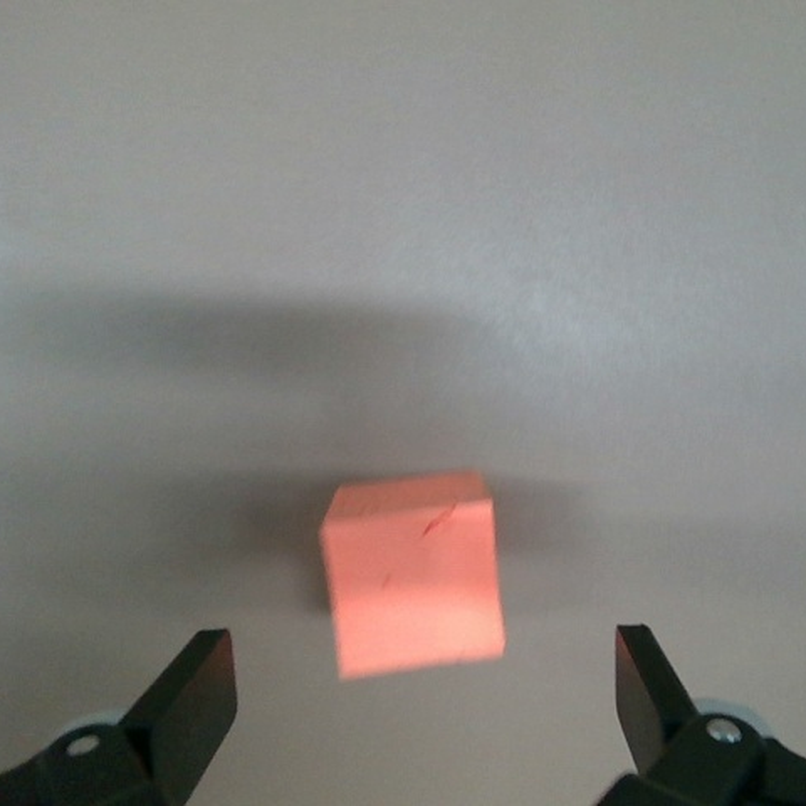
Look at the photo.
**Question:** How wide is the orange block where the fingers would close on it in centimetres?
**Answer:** It measures about 6.2 centimetres.

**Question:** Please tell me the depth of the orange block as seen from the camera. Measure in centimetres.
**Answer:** I'd estimate 24.0 centimetres.

